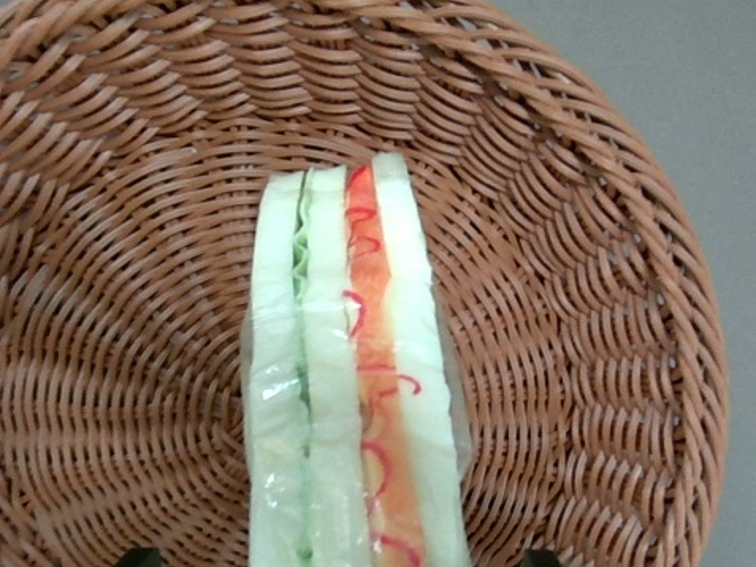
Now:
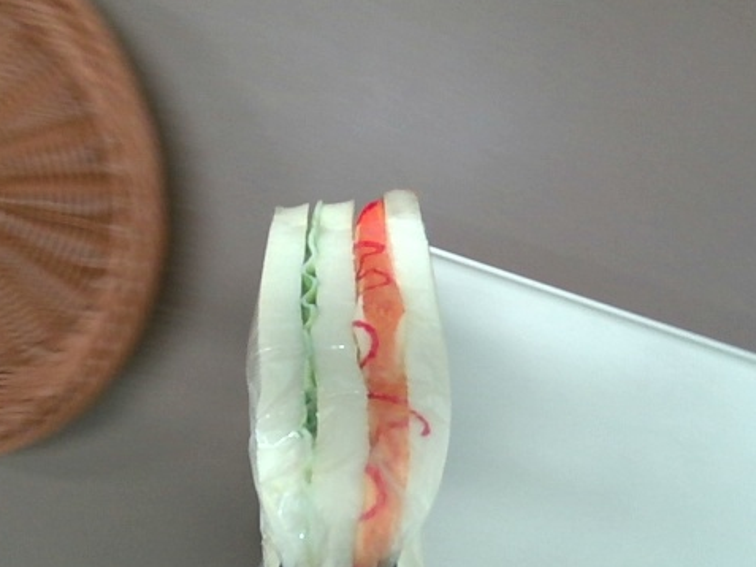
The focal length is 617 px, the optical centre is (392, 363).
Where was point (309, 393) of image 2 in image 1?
moved
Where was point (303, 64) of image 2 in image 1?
out of view
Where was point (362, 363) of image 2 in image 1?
moved
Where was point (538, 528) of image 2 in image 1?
out of view
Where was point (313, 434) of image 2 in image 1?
moved
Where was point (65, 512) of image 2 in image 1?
out of view
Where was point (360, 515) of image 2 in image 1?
moved
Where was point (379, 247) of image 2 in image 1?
moved
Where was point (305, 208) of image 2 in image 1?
moved
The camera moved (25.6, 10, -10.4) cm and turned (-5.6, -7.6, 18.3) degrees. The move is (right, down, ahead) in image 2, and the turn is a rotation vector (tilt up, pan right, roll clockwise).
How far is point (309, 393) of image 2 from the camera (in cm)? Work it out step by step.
Same point in image 1: it moved, so can't triangulate
Estimated depth ≈ 14.5 cm
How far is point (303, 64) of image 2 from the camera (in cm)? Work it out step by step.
Same point in image 1: out of view, so can't triangulate
Estimated depth ≈ 33.5 cm
